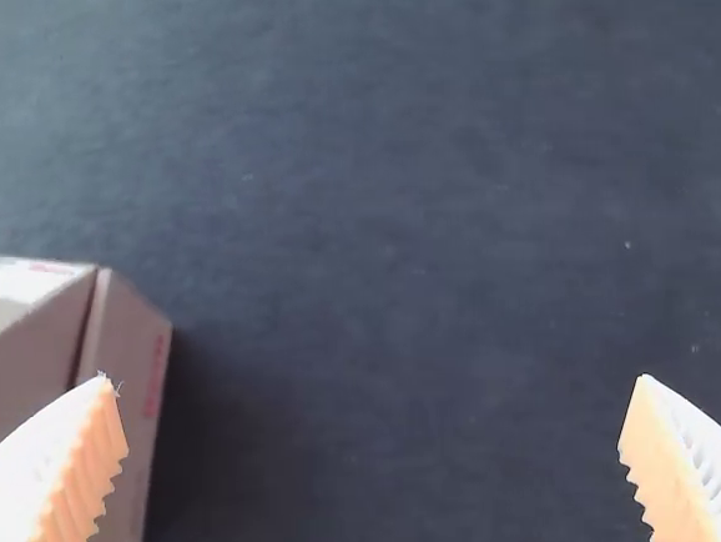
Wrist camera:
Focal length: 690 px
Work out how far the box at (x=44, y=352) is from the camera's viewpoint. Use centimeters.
The box at (x=44, y=352) sits about 24.4 centimeters away.
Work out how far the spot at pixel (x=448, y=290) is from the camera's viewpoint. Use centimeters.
The spot at pixel (x=448, y=290) sits about 35.7 centimeters away.
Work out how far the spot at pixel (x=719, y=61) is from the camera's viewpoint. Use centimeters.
The spot at pixel (x=719, y=61) sits about 40.1 centimeters away.
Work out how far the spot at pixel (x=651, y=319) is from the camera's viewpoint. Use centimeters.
The spot at pixel (x=651, y=319) sits about 34.2 centimeters away.
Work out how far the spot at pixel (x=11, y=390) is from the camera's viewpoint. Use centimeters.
The spot at pixel (x=11, y=390) sits about 22.3 centimeters away.
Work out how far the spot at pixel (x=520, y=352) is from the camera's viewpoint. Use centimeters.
The spot at pixel (x=520, y=352) sits about 34.2 centimeters away.
